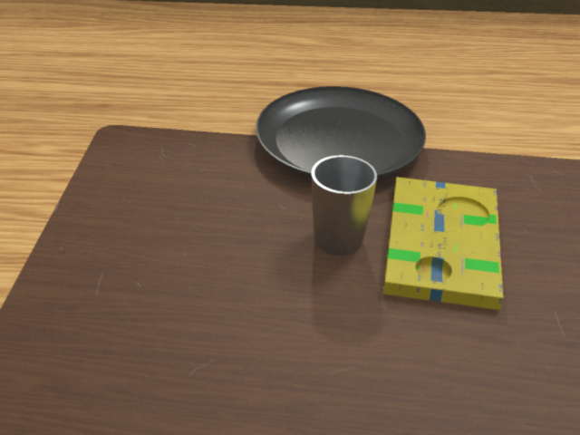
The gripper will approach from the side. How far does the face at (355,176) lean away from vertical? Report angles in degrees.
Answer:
3 degrees.
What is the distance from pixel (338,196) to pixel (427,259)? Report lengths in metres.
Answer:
0.09 metres.
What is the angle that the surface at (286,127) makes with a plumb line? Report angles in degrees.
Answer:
89 degrees.
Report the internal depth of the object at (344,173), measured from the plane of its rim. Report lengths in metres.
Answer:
0.06 metres.
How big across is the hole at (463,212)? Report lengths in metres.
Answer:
0.04 metres.
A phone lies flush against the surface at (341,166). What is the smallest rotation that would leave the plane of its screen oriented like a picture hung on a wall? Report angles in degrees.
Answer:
2 degrees.
